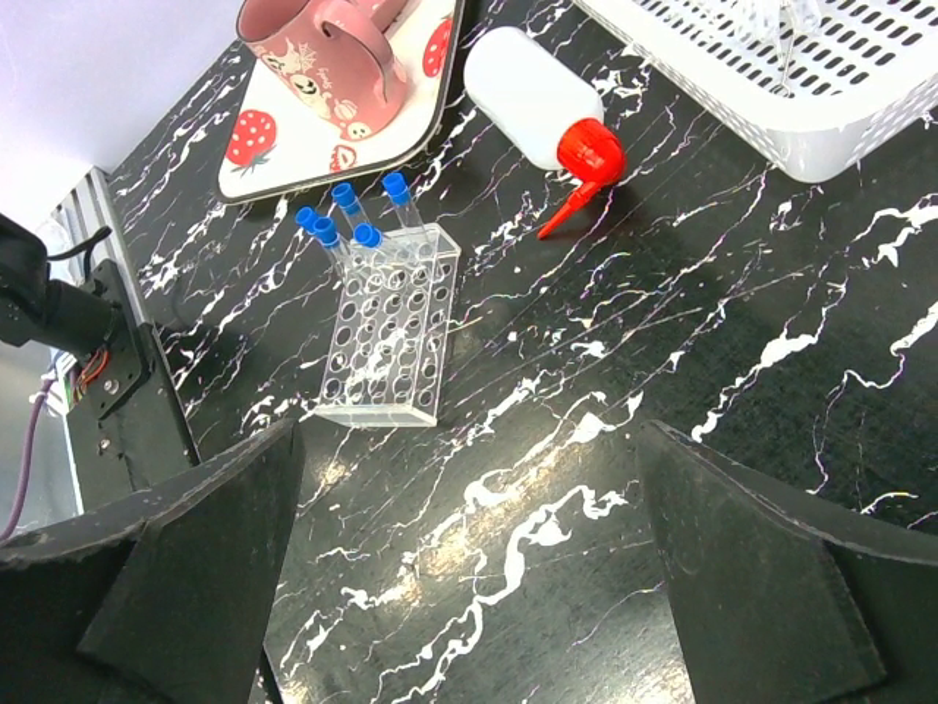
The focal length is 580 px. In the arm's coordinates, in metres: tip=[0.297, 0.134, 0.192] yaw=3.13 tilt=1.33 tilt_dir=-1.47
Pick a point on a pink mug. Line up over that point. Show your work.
Pink mug: at (327, 50)
Spot straight below the gripper: (620, 527)
Gap right in the picture ≈ -0.156 m
Gap up in the picture ≈ 0.340 m
Picture right, in the arm's axes = (cos(yaw), sin(yaw)) = (cos(3.13), sin(3.13)) = (-1.000, 0.012)
Picture up, in the arm's axes = (-sin(yaw), cos(yaw)) = (-0.012, -1.000)
Move = gap right × picture right + gap up × picture up = -0.156 × (-1.000, 0.012) + 0.340 × (-0.012, -1.000) = (0.152, -0.342) m
Target = tip + move = (0.297, 0.134) + (0.152, -0.342) = (0.449, -0.208) m
Distance to move = √(0.152² + (-0.342)²) = 0.374 m
Lined up to begin with (within 0.02 m)? 0.374 ≥ 0.02, so no
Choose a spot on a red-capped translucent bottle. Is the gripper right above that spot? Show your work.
Red-capped translucent bottle: at (548, 110)
Spot straight below the gripper: (620, 527)
Gap right in the picture ≈ -0.004 m
Gap up in the picture ≈ 0.244 m
Picture right, in the arm's axes = (cos(yaw), sin(yaw)) = (cos(3.13), sin(3.13)) = (-1.000, 0.012)
Picture up, in the arm's axes = (-sin(yaw), cos(yaw)) = (-0.012, -1.000)
Move = gap right × picture right + gap up × picture up = -0.004 × (-1.000, 0.012) + 0.244 × (-0.012, -1.000) = (0.001, -0.244) m
Target = tip + move = (0.297, 0.134) + (0.001, -0.244) = (0.298, -0.110) m
Distance to move = √(0.001² + (-0.244)²) = 0.244 m
Lined up (within 0.02 m)? 0.244 ≥ 0.02, so no
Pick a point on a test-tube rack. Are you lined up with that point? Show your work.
Test-tube rack: at (383, 377)
Spot straight below the gripper: (620, 527)
Gap right in the picture ≈ -0.153 m
Gap up in the picture ≈ 0.113 m
Picture right, in the arm's axes = (cos(yaw), sin(yaw)) = (cos(3.13), sin(3.13)) = (-1.000, 0.012)
Picture up, in the arm's axes = (-sin(yaw), cos(yaw)) = (-0.012, -1.000)
Move = gap right × picture right + gap up × picture up = -0.153 × (-1.000, 0.012) + 0.113 × (-0.012, -1.000) = (0.152, -0.115) m
Target = tip + move = (0.297, 0.134) + (0.152, -0.115) = (0.449, 0.019) m
Distance to move = √(0.152² + (-0.115)²) = 0.191 m
Lined up (within 0.02 m)? 0.191 ≥ 0.02, so no
